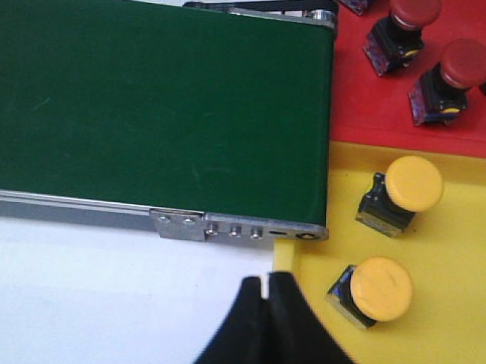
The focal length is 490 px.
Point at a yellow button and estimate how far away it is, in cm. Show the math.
Location: (413, 180)
Edge pixels: (385, 184), (443, 184)
Span in pixels = 443 - 385 = 58 px
Real span: about 3.7 cm
Depth = focal length * real span / span in pixels = 490 * 3.7 / 58 = 31.3 cm
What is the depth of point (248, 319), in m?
0.091
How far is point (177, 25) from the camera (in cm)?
34.7
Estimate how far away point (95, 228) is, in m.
0.368
